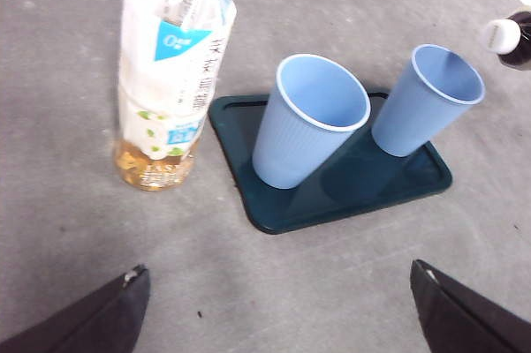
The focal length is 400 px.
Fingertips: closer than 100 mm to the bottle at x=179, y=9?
nope
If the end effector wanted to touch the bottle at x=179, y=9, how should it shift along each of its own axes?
left by 56 mm, up by 80 mm, forward by 132 mm
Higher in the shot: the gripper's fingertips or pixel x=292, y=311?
the gripper's fingertips
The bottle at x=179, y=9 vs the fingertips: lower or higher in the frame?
higher
